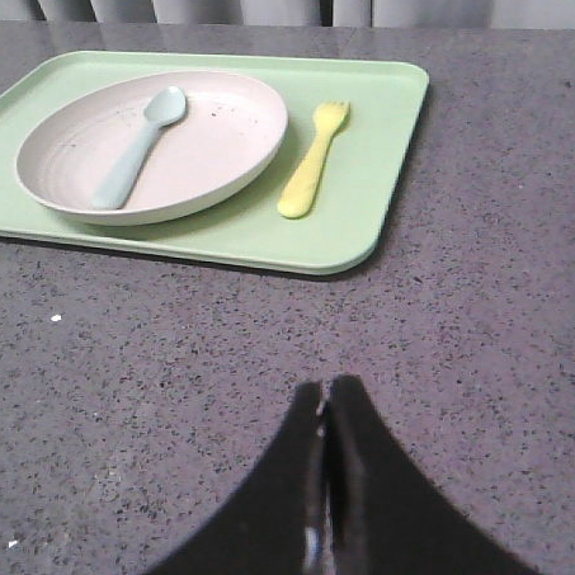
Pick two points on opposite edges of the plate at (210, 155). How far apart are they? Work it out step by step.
Physical size ≈ 19.1 cm
Edges: (16, 178), (286, 120)
Size in the image = √((286 − 16)² + (178 − 120)²) = 276 px
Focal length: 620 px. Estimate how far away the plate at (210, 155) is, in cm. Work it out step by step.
Depth = focal length × physical size ÷ size in the image = 620 × 19.1 ÷ 276 = 42.9 cm
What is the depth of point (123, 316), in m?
0.362
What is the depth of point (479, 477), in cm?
27.0
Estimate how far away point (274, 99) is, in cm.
48.4
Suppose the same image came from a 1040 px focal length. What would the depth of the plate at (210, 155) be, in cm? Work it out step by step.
Depth = focal length × physical size ÷ size in the image = 1040 × 19.1 ÷ 276 = 72.0 cm
